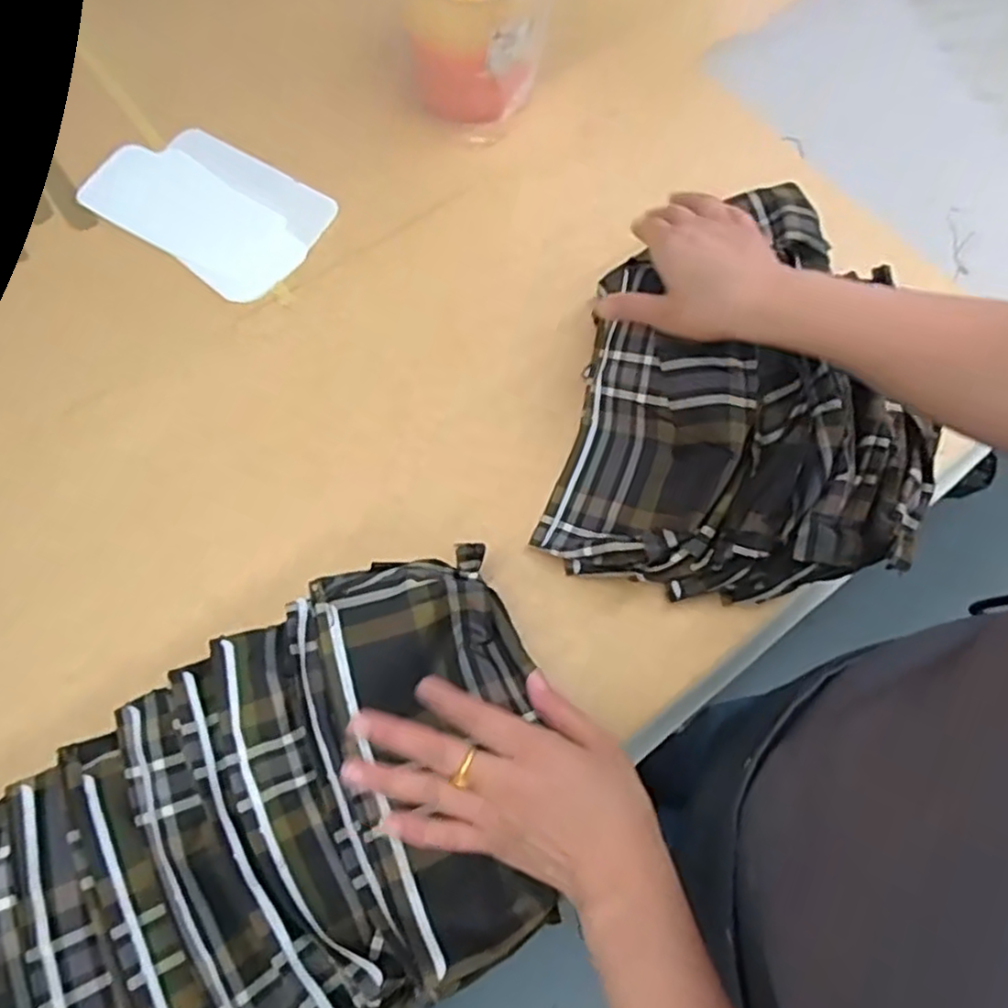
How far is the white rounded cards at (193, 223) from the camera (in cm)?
62.9
